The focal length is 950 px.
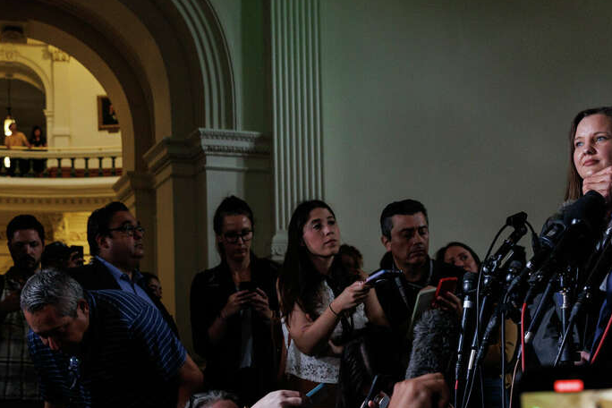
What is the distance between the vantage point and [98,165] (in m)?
18.0

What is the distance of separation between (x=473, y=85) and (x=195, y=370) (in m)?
5.01

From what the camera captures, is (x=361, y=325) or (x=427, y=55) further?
(x=427, y=55)

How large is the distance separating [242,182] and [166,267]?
0.96m

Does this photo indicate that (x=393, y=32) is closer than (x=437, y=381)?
No

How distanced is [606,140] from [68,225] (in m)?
17.0

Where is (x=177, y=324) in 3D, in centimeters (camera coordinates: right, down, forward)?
(-97, 91, 708)

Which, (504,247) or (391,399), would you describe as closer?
(391,399)

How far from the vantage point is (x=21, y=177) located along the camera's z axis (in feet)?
58.1

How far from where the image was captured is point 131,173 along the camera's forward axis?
857 cm

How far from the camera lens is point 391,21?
7.68 meters

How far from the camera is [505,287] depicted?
2042 mm

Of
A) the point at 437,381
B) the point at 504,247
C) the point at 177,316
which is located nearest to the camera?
the point at 437,381

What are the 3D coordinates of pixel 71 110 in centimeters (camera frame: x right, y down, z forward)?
(-487, -194, 1951)

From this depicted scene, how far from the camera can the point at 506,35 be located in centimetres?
793

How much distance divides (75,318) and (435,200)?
478 centimetres

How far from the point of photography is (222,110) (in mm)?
7164

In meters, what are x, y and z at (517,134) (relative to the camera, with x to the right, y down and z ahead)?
(1.72, -0.56, 7.84)

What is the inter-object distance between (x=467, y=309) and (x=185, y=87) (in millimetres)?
5635

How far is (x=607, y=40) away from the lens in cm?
816

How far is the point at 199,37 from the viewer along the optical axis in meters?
7.23

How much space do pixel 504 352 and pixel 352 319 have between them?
178cm

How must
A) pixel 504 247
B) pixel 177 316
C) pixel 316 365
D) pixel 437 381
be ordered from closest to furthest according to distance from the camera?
pixel 437 381, pixel 504 247, pixel 316 365, pixel 177 316
